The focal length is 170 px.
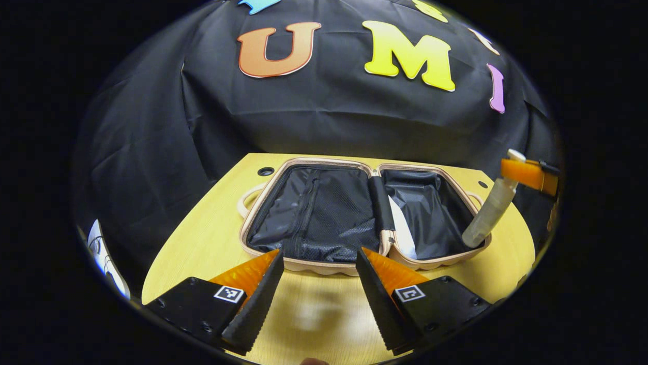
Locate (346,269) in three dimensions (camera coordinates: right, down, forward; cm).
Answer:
(2.9, 12.8, 18.5)

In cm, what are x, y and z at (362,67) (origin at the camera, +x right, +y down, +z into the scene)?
(12.1, -40.6, 38.1)

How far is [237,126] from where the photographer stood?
1.722 ft

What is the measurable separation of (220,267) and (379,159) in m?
0.590

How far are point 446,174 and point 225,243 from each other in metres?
0.553

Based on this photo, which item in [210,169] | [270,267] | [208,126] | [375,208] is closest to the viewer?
[270,267]

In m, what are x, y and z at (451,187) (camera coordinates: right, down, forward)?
(0.329, 0.013, 0.332)

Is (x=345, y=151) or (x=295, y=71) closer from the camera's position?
(x=295, y=71)

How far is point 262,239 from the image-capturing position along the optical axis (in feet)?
0.698

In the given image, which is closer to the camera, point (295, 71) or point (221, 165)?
point (295, 71)

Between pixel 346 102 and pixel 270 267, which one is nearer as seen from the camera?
pixel 270 267

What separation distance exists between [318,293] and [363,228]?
0.136m

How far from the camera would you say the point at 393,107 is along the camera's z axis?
1.473ft

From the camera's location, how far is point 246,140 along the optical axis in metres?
0.566

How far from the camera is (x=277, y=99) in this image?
46.9cm

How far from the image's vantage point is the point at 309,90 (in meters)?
0.447

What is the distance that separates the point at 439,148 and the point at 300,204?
0.573m

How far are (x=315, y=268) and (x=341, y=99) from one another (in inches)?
19.99

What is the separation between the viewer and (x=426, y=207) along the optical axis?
33.9cm

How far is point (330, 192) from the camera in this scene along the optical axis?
335 millimetres

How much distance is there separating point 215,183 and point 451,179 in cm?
89.1

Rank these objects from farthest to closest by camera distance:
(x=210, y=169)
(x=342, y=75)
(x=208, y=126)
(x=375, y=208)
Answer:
1. (x=210, y=169)
2. (x=208, y=126)
3. (x=342, y=75)
4. (x=375, y=208)

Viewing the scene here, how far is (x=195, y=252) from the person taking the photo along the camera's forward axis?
0.207m
